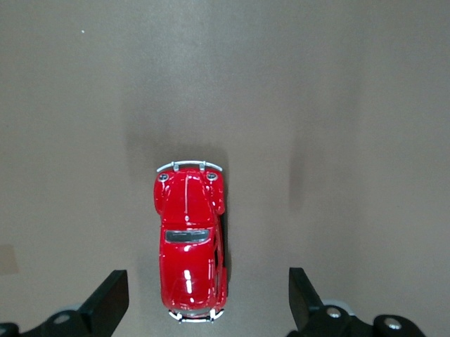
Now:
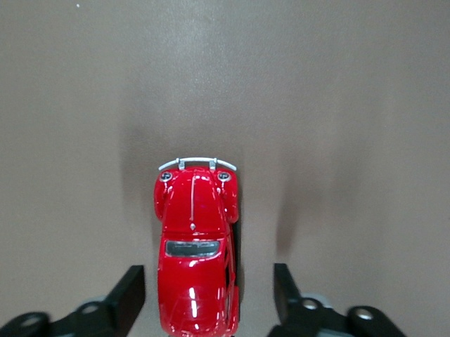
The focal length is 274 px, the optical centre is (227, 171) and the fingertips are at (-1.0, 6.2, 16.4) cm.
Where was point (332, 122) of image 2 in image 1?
[302, 128]
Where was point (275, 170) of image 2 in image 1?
[256, 170]
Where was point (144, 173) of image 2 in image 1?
[144, 173]
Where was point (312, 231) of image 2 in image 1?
[288, 221]
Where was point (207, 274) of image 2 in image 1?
[199, 257]
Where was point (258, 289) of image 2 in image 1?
[243, 270]
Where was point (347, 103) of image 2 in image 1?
[314, 112]
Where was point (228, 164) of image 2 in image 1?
[215, 166]
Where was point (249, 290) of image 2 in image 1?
[235, 271]
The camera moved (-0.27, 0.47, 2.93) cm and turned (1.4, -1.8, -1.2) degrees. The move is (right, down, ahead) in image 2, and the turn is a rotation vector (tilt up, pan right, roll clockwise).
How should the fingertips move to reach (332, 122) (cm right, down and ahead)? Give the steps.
In image 1: (302, 128)
Lens distortion: small
With the camera's turn undone = (302, 128) rotated by (-1.4, 1.8, 1.2) degrees = (312, 136)
Disparity in x = 312 − 332 = -20 px
Pixels from centre = 312 − 227 = 85 px
Depth = (focal length × move right − pixels from centre × move ahead) ÷ disparity = (274 × (-0.27) − 85 × 2.93) ÷ (-20) = (-73.98 − 249.05) ÷ (-20) = -323.03 ÷ (-20) = 16.2 cm
Right of the camera = (x − centre x) × depth ÷ focal length = (332 − 227) × 16.2 ÷ 274 = 6.2 cm
Down from the camera = (y − centre y) × depth ÷ focal length = (122 − 171) × 16.2 ÷ 274 = -2.9 cm
From the fingertips = (right, down, depth) − fingertips = (6.2, -2.9, 16.2) − (-1.0, 6.2, 16.4) = (7.2, -9.1, -0.2) cm
Between the fingers? no
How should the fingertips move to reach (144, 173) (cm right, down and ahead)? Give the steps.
In image 1: (144, 173)
Lens distortion: small
With the camera's turn undone = (144, 173) rotated by (-1.4, 1.8, 1.2) degrees = (153, 178)
Disparity in x = 153 − 144 = 9 px, too small to triangulate
Depth ≈ 16.2 cm
Right of the camera = (x − centre x) × depth ÷ focal length = (144 − 227) × 16.2 ÷ 274 = -4.9 cm
Down from the camera = (y − centre y) × depth ÷ focal length = (173 − 171) × 16.2 ÷ 274 = 0.1 cm
From the fingertips = (right, down, depth) − fingertips = (-4.9, 0.1, 16.2) − (-1.0, 6.2, 16.4) = (-3.9, -6.1, -0.2) cm
Between the fingers? no
